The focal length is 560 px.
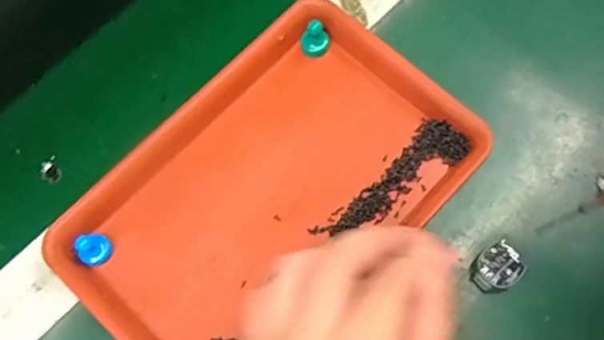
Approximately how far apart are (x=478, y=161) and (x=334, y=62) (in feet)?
0.377

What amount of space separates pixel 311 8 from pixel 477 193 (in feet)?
0.522

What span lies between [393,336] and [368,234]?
0.051m

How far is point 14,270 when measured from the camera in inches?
13.39

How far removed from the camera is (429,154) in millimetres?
352

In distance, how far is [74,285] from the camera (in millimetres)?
317

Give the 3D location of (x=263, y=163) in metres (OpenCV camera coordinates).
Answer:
(-0.024, -0.004, 0.352)

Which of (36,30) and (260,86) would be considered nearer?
(260,86)

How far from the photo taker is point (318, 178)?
0.351m

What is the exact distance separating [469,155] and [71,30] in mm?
472

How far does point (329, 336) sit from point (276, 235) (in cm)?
12.8

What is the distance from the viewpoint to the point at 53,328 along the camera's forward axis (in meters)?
0.328

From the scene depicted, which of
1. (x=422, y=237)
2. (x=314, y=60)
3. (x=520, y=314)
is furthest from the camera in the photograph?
(x=520, y=314)

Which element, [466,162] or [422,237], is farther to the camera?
[466,162]

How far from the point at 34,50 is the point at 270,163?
0.385 meters

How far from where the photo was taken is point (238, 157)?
0.352m

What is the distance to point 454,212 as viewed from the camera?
13.53 inches

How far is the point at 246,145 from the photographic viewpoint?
13.94 inches

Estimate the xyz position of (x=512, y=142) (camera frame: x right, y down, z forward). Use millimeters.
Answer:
(136, -18, 361)

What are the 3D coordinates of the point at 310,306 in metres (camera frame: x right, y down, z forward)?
(0.003, 0.057, 0.232)

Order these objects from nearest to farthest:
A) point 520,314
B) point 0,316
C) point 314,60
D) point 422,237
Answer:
point 422,237, point 0,316, point 314,60, point 520,314

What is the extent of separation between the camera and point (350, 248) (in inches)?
9.82

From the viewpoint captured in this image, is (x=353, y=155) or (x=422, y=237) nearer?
(x=422, y=237)
